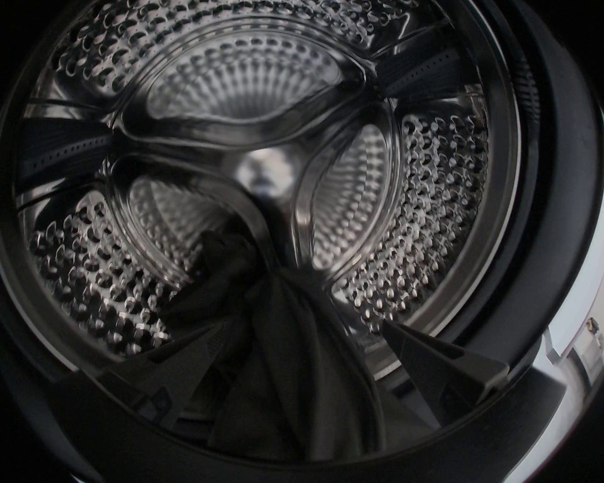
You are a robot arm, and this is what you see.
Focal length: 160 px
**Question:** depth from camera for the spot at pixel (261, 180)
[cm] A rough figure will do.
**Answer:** 19 centimeters

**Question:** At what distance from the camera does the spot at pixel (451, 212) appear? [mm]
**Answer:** 183 millimeters

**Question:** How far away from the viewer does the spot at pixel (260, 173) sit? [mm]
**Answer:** 186 millimeters

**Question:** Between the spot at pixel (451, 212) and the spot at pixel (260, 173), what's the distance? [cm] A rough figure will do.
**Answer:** 27 centimeters

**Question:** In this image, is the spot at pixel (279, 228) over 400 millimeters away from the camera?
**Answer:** No

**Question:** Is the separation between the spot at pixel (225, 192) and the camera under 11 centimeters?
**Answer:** No

